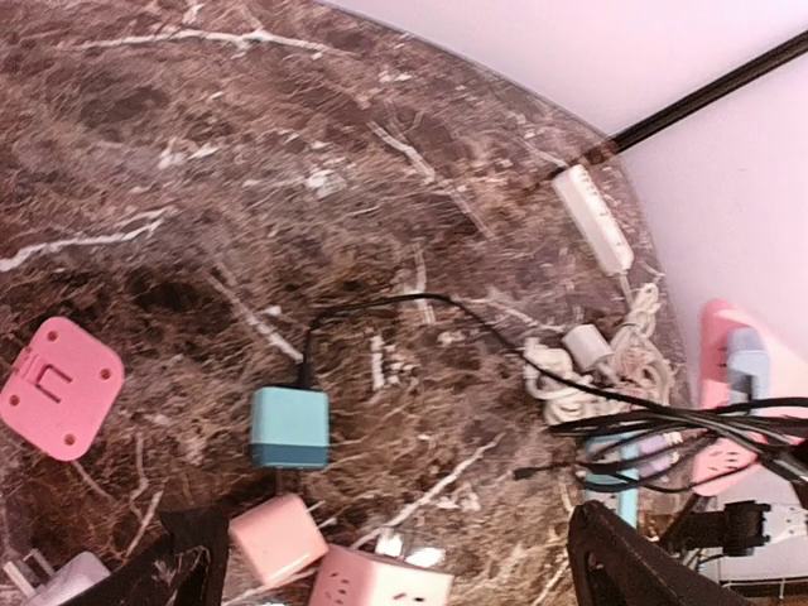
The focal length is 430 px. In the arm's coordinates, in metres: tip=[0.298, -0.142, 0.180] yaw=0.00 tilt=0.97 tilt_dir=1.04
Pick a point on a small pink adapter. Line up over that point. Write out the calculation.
Small pink adapter: at (355, 577)
Going straight down, the gripper lands at: (227, 489)
Gap right in the image ≈ 0.057 m
Gap up in the image ≈ -0.045 m
Image right, in the arm's axes = (cos(yaw), sin(yaw)) = (cos(0.00), sin(0.00)) = (1.000, 0.000)
Image up, in the arm's axes = (-sin(yaw), cos(yaw)) = (0.000, 1.000)
Move = gap right × image right + gap up × image up = 0.057 × (1.000, 0.000) + (-0.045) × (0.000, 1.000) = (0.057, -0.045) m
New position = tip + move = (0.298, -0.142) + (0.057, -0.045) = (0.355, -0.187) m
Length of the move = √(0.057² + (-0.045)²) = 0.073 m
Lined up before the move (within 0.02 m)? 0.073 ≥ 0.02, so no
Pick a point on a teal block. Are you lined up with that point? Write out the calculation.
Teal block: at (291, 417)
Going straight down, the gripper lands at: (227, 489)
Gap right in the image ≈ 0.028 m
Gap up in the image ≈ 0.044 m
Image right, in the arm's axes = (cos(yaw), sin(yaw)) = (cos(0.00), sin(0.00)) = (1.000, 0.000)
Image up, in the arm's axes = (-sin(yaw), cos(yaw)) = (0.000, 1.000)
Move = gap right × image right + gap up × image up = 0.028 × (1.000, 0.000) + 0.044 × (0.000, 1.000) = (0.028, 0.044) m
New position = tip + move = (0.298, -0.142) + (0.028, 0.044) = (0.326, -0.098) m
Length of the move = √(0.028² + 0.044²) = 0.052 m
Lined up (within 0.02 m)? 0.052 ≥ 0.02, so no
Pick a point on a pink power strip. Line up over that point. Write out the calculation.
Pink power strip: at (722, 318)
Going straight down, the gripper lands at: (227, 489)
Gap right in the image ≈ 0.234 m
Gap up in the image ≈ 0.087 m
Image right, in the arm's axes = (cos(yaw), sin(yaw)) = (cos(0.00), sin(0.00)) = (1.000, 0.000)
Image up, in the arm's axes = (-sin(yaw), cos(yaw)) = (0.000, 1.000)
Move = gap right × image right + gap up × image up = 0.234 × (1.000, 0.000) + 0.087 × (0.000, 1.000) = (0.234, 0.087) m
New position = tip + move = (0.298, -0.142) + (0.234, 0.087) = (0.532, -0.055) m
Length of the move = √(0.234² + 0.087²) = 0.250 m
Lined up before the move (within 0.02 m)? 0.250 ≥ 0.02, so no
